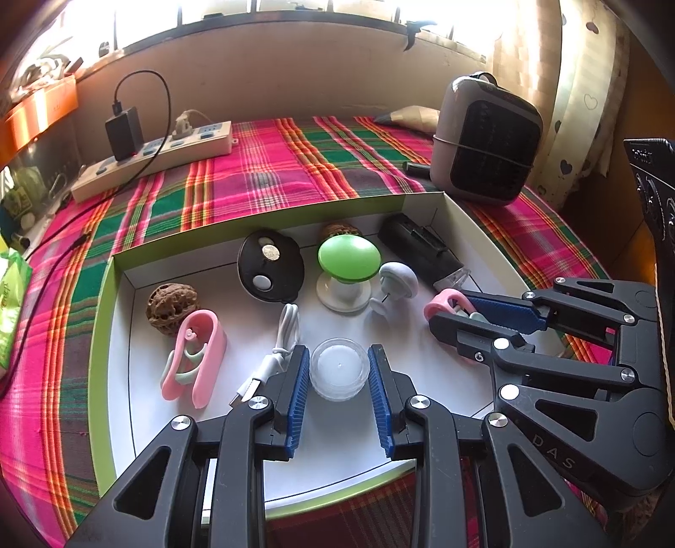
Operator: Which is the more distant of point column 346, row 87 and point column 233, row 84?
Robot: It would be point column 346, row 87.
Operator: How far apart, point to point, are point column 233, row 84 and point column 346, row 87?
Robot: That's roughly 0.219 m.
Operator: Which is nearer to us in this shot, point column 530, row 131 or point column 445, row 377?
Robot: That would be point column 445, row 377.
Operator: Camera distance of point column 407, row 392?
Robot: Approximately 0.086 m.
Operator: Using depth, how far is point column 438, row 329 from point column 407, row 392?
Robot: About 0.060 m, straight-line.
